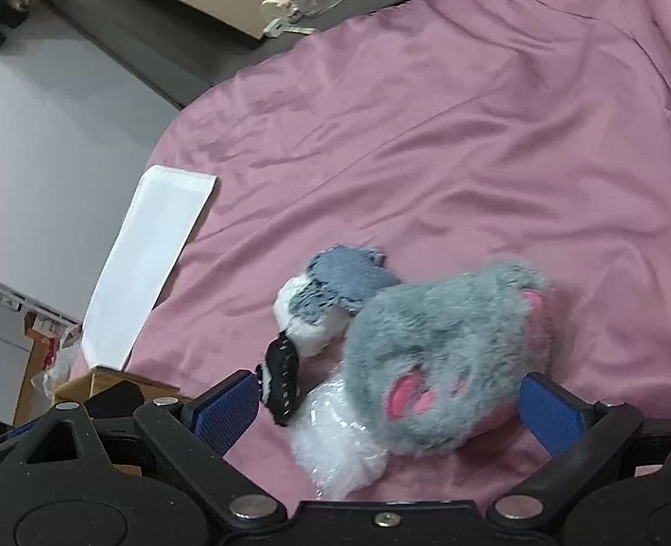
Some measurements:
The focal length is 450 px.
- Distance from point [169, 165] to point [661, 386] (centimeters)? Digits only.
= 66.0
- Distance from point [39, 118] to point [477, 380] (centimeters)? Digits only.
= 169.3
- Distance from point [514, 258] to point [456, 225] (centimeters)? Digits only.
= 4.5
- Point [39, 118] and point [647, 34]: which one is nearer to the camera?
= point [647, 34]
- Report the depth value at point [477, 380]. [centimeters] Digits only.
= 16.5
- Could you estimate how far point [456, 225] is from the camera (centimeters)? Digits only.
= 26.3
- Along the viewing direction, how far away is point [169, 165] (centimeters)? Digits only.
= 63.9
